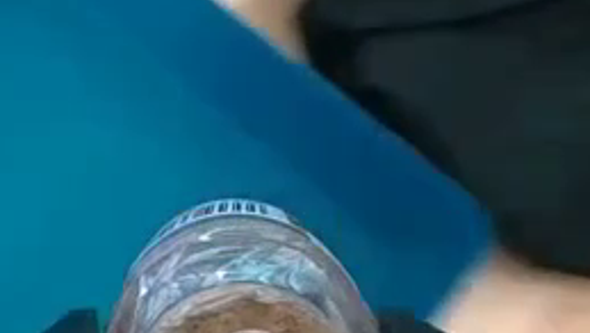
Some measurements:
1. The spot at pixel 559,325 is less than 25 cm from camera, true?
No
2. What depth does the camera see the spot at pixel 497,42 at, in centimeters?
About 30.2 cm
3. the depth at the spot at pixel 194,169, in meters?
About 0.307 m
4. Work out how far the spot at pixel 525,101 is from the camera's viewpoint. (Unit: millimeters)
About 296 mm
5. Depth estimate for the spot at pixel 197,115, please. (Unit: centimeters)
About 31.3 cm
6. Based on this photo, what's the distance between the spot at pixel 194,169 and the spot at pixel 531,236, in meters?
About 0.133 m
